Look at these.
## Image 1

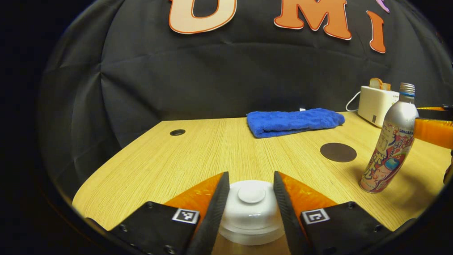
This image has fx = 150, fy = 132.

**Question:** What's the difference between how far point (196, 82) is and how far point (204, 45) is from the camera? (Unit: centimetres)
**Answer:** 7.7

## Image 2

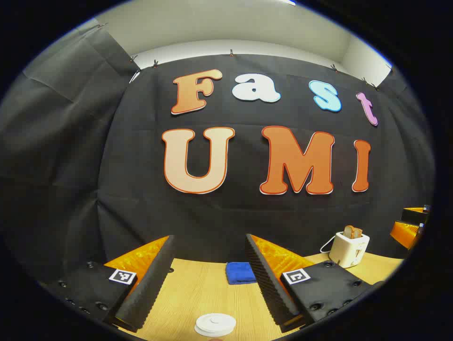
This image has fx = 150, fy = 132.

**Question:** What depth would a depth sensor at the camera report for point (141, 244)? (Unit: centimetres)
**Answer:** 55.6

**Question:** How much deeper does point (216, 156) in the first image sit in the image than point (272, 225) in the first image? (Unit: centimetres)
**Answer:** 23.3

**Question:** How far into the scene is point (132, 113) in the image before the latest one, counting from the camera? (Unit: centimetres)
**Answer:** 54.5

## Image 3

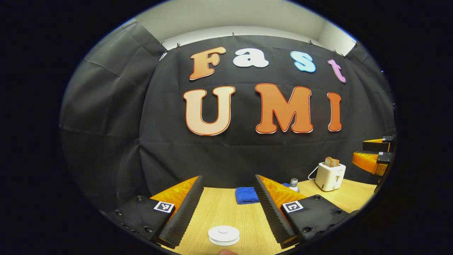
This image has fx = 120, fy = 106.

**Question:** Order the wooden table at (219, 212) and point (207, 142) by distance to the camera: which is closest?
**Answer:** wooden table at (219, 212)

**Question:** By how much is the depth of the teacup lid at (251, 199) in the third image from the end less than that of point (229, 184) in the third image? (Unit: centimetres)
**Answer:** 50.5

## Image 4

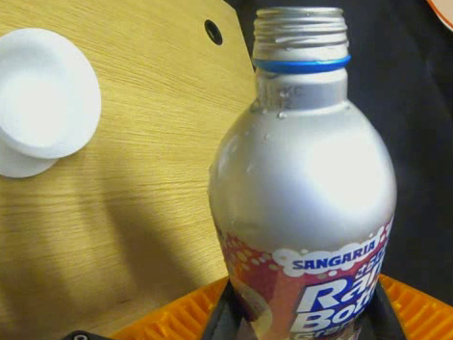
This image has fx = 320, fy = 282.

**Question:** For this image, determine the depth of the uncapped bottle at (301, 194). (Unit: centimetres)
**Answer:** 7.3

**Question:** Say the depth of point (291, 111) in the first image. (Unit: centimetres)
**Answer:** 54.6

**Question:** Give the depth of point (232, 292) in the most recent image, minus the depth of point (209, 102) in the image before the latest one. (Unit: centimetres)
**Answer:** -50.0

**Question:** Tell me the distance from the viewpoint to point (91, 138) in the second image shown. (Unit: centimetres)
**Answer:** 47.5

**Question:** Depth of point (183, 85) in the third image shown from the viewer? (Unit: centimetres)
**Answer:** 66.6

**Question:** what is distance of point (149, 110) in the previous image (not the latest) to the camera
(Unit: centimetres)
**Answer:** 63.4

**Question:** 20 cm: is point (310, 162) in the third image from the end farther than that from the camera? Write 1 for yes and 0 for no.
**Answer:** 1

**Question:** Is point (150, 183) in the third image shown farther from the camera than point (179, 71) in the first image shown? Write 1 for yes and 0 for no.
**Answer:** 1

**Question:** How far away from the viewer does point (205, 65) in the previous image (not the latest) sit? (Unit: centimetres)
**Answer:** 64.7

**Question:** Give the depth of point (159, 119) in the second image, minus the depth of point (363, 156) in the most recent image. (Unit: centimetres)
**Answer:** 56.9

